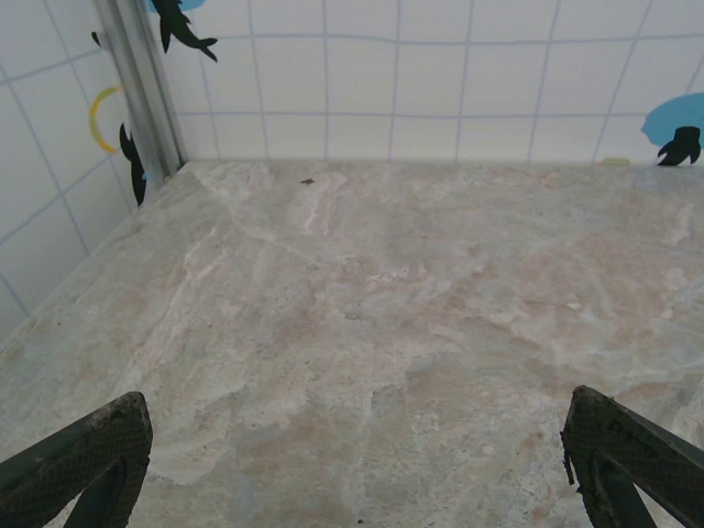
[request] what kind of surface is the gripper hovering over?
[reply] it's a mostly bare, stone-look surface with mottled beige and grey tones.
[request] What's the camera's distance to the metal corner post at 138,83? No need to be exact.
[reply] 0.45 m
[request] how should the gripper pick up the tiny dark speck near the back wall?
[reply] close the fingertips gently around it
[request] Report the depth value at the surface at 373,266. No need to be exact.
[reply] 0.31 m
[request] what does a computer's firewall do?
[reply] filters network traffic to block threats
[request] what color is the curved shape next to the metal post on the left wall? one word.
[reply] yellow
